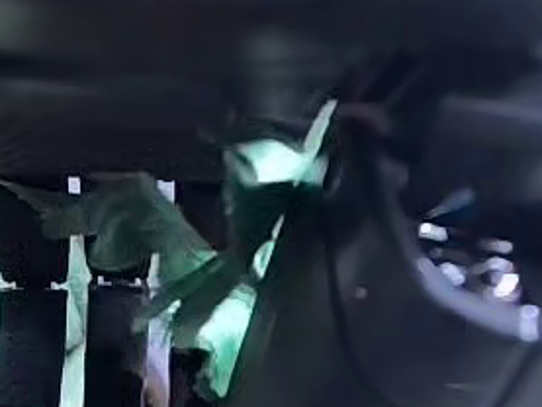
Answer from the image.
[request] How far off is point (42, 38) from whoever took this picture?
(A) 2.3 cm (B) 10.5 cm (C) 4.9 cm (D) 22.3 cm
[reply] C
[request] I'm wondering how far point (361, 282) is from point (45, 278).
(A) 11.0 cm (B) 17.8 cm
[reply] A
[request] Point (45, 278) is less than 20 cm from camera, true?
(A) Yes (B) No
[reply] A
